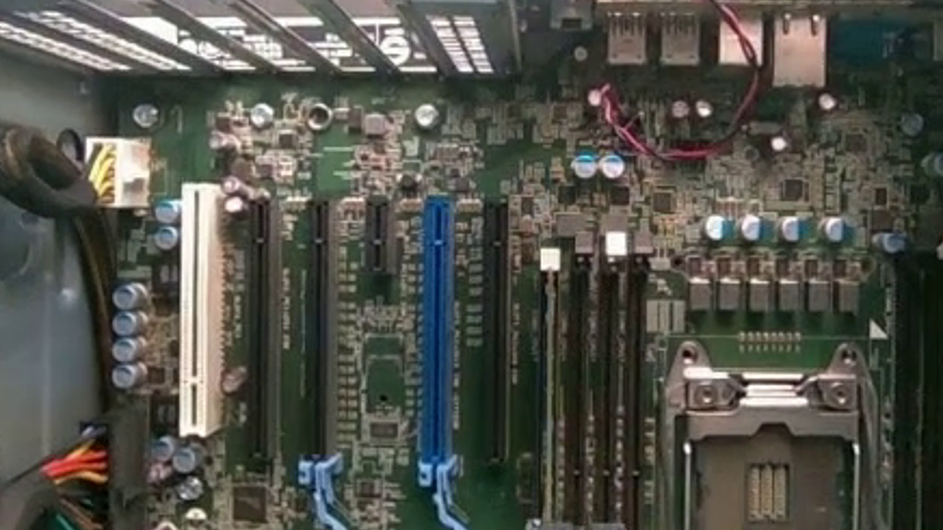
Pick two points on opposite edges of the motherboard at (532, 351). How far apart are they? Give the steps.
Actual size ~ 27.4 cm
Edge pixels: (120, 386), (900, 321)
Size in pixels = sqrt((900 - 120)**2 + (386 - 321)**2) = 783 px
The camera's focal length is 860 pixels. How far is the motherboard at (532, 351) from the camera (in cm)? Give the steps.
Depth = focal length * actual size / size in pixels = 860 * 27.4 / 783 = 30.1 cm
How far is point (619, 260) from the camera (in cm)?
29.0
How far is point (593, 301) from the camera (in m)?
0.30
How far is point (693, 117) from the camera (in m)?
0.30
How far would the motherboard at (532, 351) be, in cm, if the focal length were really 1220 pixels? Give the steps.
Depth = focal length * actual size / size in pixels = 1220 * 27.4 / 783 = 42.7 cm
